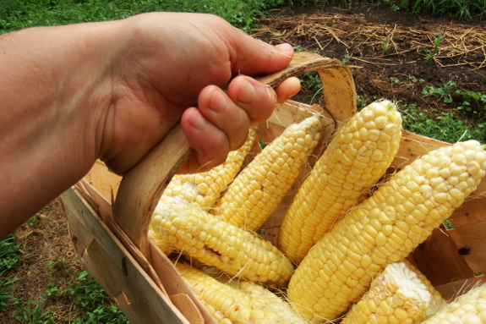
Let me know the depth of the basket handle at [179, 151]. Tell me briefly.

Roughly 16.3 inches.

Depth estimate for the corn cob at [341, 177], please. Answer in a sentence.

The depth is 18.8 inches.

For my depth test, please say which of the spot at [380, 134] and the spot at [478, 257] is the farther object. Answer in a sentence.

That would be the spot at [478, 257].

From the camera, how far is the spot at [219, 117]? Tell me briefly.

16.4 inches from the camera.

